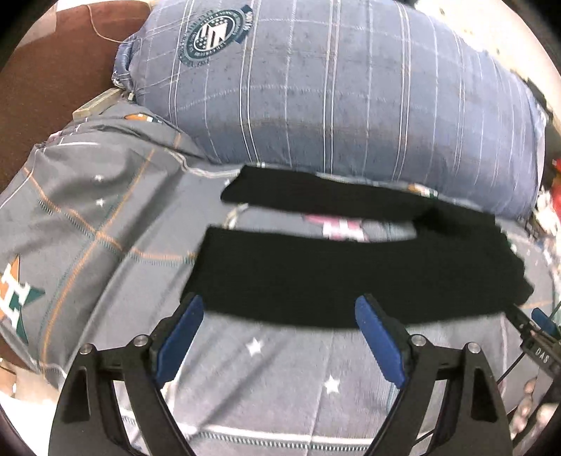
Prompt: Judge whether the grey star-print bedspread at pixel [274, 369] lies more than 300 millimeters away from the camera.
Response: no

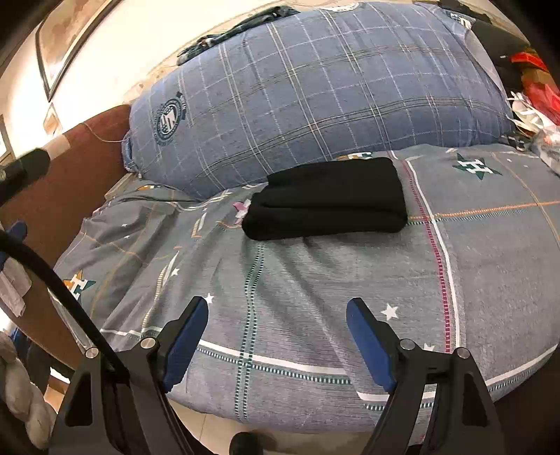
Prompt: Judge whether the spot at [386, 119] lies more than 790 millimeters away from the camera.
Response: no

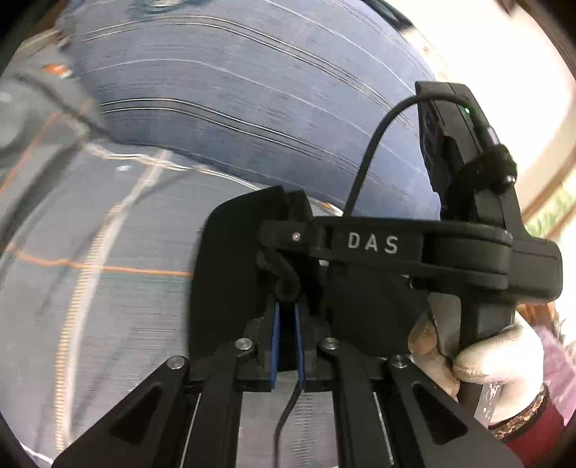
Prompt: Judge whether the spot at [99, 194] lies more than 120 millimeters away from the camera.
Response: yes

